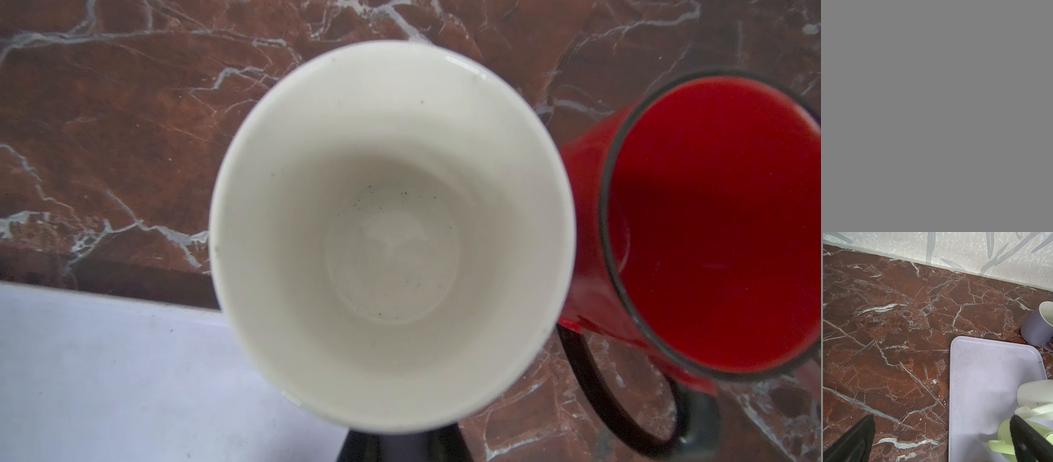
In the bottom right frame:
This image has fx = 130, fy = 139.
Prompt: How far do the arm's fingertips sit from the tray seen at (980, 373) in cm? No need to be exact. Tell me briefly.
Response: Roughly 27 centimetres.

